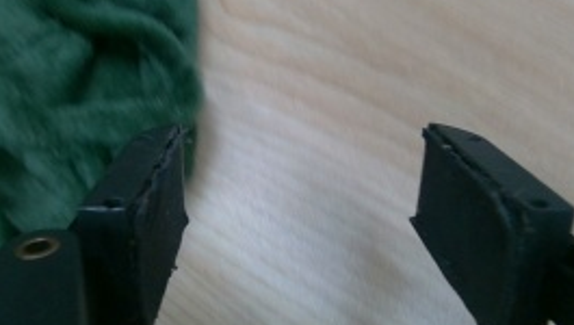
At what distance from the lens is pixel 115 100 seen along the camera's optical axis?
144 mm

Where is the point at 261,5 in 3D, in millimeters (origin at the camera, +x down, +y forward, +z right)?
(-58, 170, -10)

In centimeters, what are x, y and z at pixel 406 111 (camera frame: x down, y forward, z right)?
(-1.7, 15.5, 3.9)

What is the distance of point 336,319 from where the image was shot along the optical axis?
0.431 feet

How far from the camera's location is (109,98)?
0.146m

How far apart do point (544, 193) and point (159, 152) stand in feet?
0.211

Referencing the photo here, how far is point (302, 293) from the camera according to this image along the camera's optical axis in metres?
0.134

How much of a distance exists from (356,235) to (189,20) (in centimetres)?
8.8

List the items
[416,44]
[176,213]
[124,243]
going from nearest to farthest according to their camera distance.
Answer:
[124,243] → [176,213] → [416,44]

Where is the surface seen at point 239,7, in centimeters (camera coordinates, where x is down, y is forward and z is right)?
(-5.7, 16.9, -1.8)

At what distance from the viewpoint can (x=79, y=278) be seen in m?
0.061

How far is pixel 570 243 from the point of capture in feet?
0.230

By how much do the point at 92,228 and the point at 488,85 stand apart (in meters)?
0.137

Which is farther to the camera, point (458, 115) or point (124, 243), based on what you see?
point (458, 115)

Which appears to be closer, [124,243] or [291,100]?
[124,243]

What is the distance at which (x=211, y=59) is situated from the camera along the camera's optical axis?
0.161 metres

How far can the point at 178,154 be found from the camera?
94mm

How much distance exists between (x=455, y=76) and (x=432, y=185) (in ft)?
0.252

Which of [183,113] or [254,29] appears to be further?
[254,29]

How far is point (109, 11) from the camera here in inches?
5.74

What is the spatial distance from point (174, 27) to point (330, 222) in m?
0.080

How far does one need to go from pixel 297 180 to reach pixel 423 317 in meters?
0.051

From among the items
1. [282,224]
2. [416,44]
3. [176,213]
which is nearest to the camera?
[176,213]
